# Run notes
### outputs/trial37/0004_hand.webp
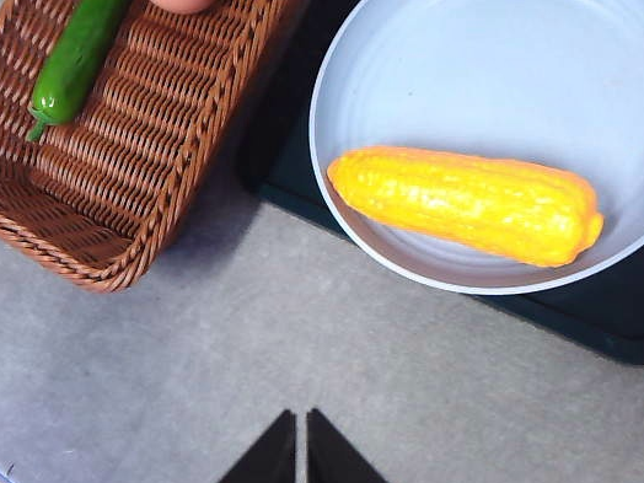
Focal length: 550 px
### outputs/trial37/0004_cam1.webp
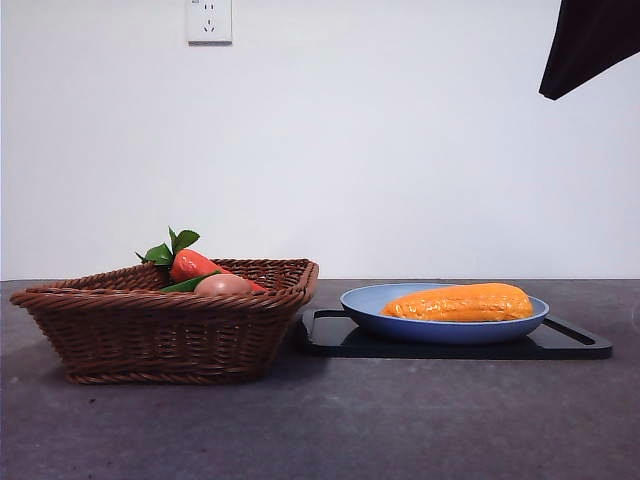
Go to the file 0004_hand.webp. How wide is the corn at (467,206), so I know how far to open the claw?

4.3 centimeters.

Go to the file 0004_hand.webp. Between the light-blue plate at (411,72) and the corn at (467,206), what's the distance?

11.0 centimeters.

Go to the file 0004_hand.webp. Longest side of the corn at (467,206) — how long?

14.1 centimeters.

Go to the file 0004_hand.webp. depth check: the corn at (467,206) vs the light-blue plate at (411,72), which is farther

The light-blue plate.

